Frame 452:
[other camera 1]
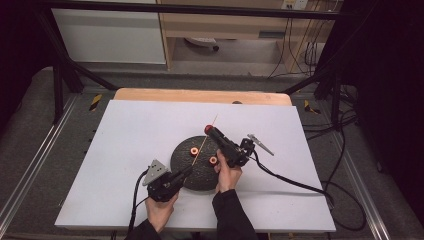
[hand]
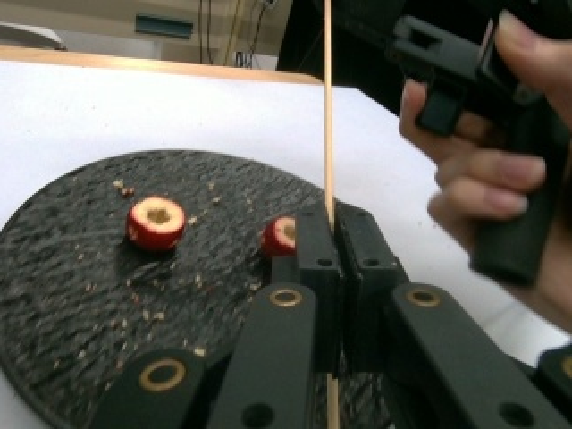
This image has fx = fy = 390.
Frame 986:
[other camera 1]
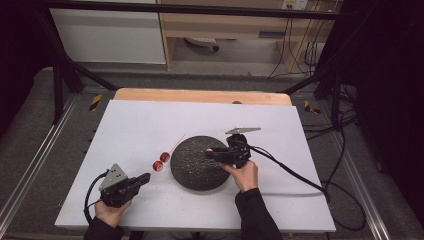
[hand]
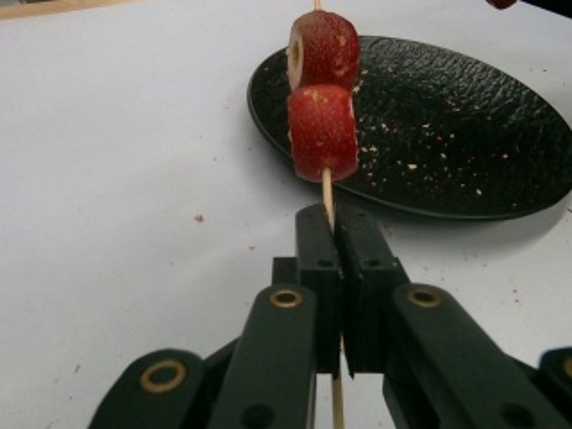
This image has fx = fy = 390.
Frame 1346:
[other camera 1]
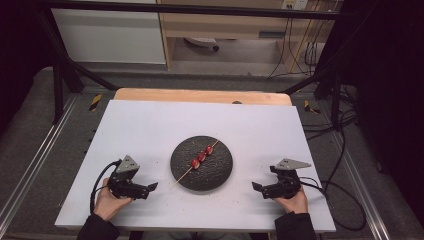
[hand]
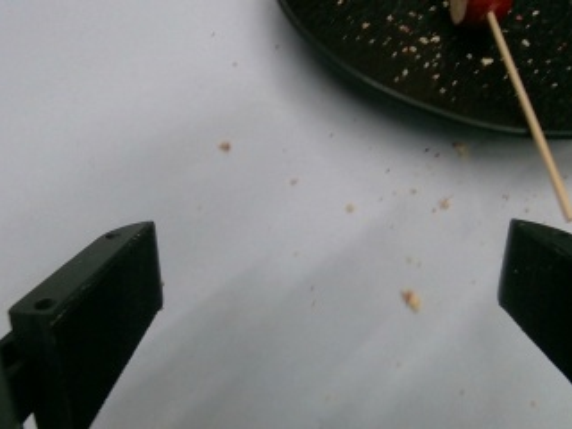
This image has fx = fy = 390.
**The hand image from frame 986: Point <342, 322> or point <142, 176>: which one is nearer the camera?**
Point <342, 322>.

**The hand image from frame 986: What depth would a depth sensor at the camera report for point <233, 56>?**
32.3 centimetres.

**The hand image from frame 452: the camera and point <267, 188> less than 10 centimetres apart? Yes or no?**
No.

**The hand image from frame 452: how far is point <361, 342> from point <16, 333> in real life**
12.8 centimetres.

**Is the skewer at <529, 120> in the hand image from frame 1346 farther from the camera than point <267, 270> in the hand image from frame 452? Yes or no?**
No.

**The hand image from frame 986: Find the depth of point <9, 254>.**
17.0 centimetres.

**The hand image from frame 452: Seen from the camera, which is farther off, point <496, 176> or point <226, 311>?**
Point <226, 311>.

